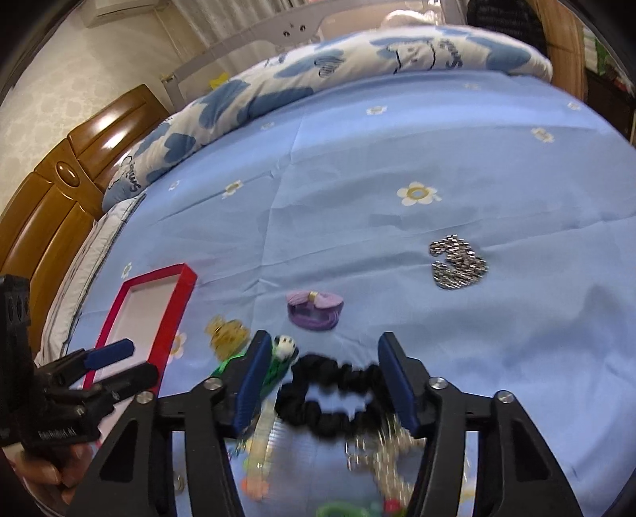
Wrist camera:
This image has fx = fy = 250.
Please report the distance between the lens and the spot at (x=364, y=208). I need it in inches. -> approximately 11 inches
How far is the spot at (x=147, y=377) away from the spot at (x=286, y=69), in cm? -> approximately 87 centimeters
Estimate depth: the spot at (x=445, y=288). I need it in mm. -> approximately 185 millimeters
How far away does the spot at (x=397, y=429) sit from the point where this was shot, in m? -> approximately 0.13 meters
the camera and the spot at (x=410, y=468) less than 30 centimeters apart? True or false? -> true
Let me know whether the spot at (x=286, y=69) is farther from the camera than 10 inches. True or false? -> true
